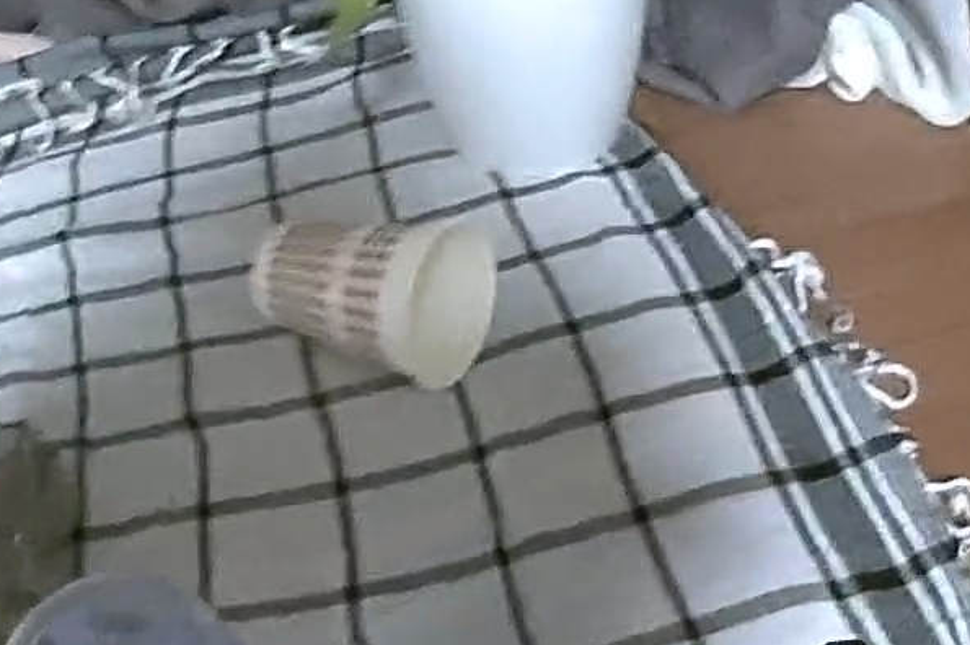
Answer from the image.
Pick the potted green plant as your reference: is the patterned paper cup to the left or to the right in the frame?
Left
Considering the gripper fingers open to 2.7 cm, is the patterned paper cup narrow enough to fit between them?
Nope
